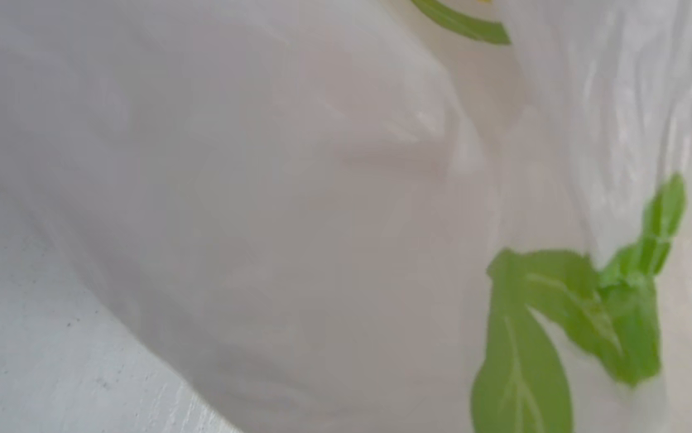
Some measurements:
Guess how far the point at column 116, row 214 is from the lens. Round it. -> 19 centimetres.
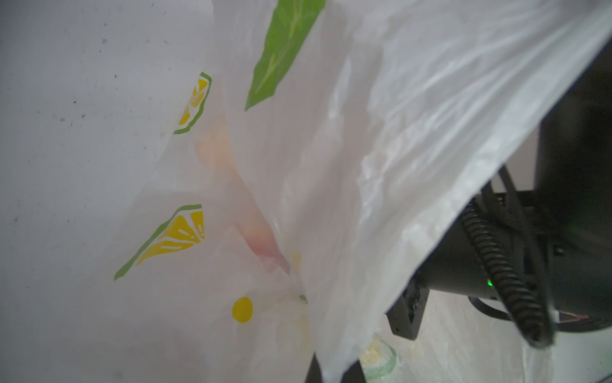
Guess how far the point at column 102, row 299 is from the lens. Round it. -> 17 centimetres.
